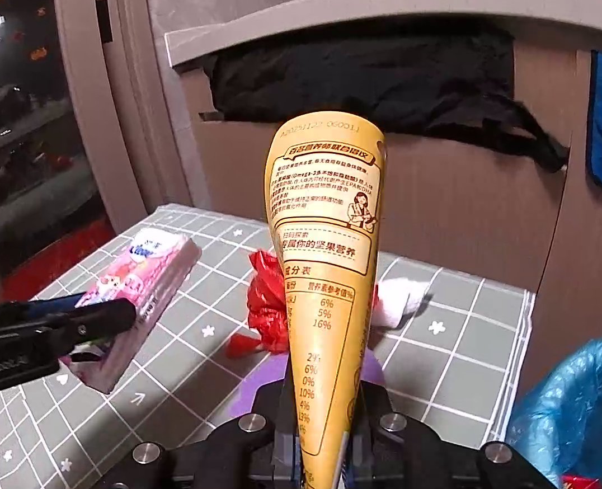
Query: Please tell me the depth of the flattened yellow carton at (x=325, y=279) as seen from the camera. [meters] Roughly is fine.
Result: 0.08 m
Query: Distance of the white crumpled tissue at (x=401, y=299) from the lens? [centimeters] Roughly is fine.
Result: 28 cm
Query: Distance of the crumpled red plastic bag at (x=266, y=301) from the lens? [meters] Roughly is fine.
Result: 0.26 m
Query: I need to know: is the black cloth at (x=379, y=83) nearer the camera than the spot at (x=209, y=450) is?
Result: no
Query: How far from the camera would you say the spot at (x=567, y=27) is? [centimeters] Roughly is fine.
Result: 24 cm
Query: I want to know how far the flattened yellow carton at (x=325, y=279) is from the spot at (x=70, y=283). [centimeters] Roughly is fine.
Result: 53 cm
